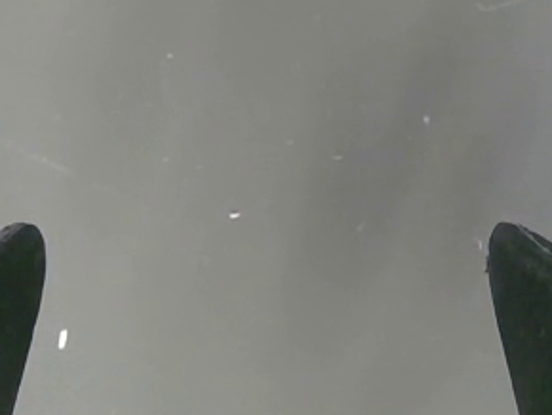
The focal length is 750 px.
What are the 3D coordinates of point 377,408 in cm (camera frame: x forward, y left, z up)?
(28.0, -3.7, -7.3)

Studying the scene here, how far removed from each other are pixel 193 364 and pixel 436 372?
0.093m

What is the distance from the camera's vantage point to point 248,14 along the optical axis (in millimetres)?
276

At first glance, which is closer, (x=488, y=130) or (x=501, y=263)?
(x=501, y=263)

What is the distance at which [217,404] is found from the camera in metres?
0.295

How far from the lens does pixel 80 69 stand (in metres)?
0.295

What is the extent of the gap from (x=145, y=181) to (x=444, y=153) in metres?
0.115

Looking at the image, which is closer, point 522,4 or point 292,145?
point 522,4

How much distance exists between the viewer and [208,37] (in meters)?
0.281

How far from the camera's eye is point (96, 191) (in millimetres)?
299

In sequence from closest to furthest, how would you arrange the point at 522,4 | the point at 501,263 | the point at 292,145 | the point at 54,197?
1. the point at 501,263
2. the point at 522,4
3. the point at 292,145
4. the point at 54,197

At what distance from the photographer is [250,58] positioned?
278 mm

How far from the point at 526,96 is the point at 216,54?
0.114m

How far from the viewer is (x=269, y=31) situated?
0.275 m

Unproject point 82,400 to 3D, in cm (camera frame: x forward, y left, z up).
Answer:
(31.0, 7.8, -7.7)

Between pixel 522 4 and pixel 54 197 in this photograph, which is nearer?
pixel 522 4

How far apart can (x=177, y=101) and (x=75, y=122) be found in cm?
4.5

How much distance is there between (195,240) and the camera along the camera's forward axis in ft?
0.954

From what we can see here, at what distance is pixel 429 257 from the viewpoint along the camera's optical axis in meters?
0.269

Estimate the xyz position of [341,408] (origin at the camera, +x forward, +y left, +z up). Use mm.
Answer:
(283, -24, -74)

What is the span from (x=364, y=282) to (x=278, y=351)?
0.139 ft

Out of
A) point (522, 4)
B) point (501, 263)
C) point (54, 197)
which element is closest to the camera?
point (501, 263)

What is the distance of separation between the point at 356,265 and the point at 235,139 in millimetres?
65
